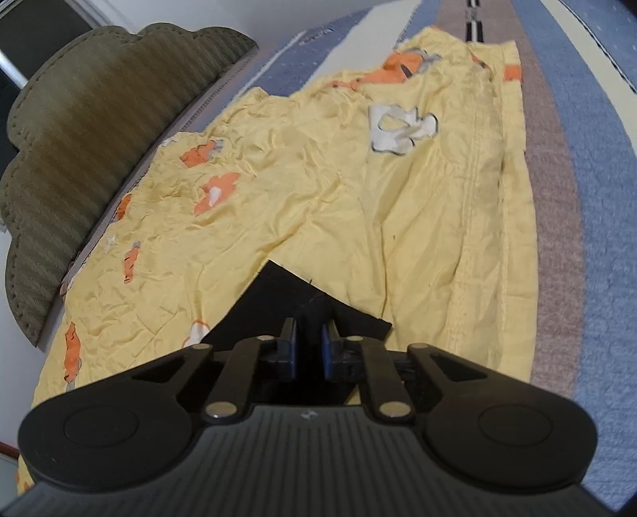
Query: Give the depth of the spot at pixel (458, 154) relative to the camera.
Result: 0.217 m or so.
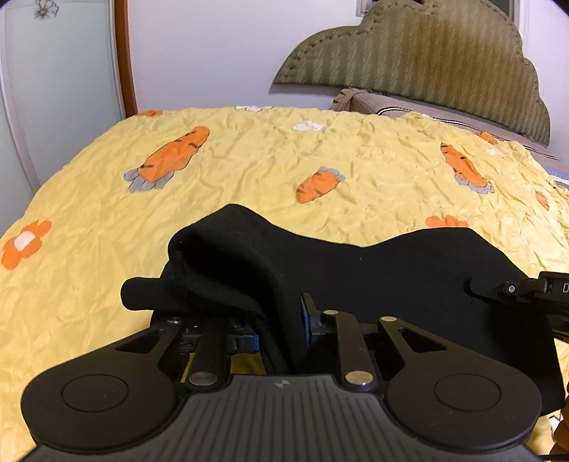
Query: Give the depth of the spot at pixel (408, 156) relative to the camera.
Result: 0.459 m or so.
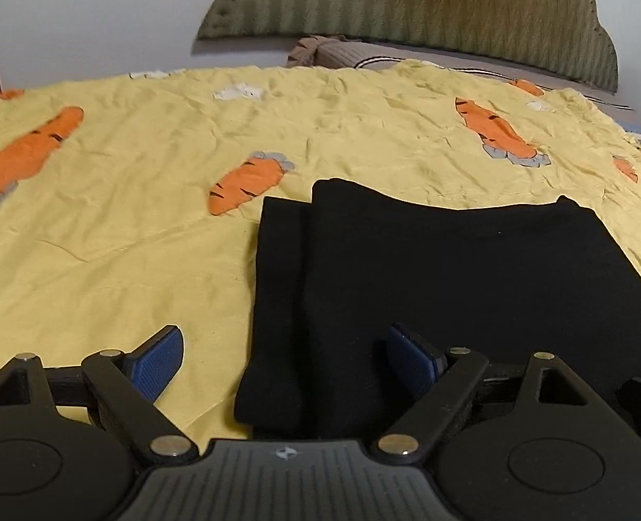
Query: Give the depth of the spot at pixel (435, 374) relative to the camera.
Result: 0.112 m or so.
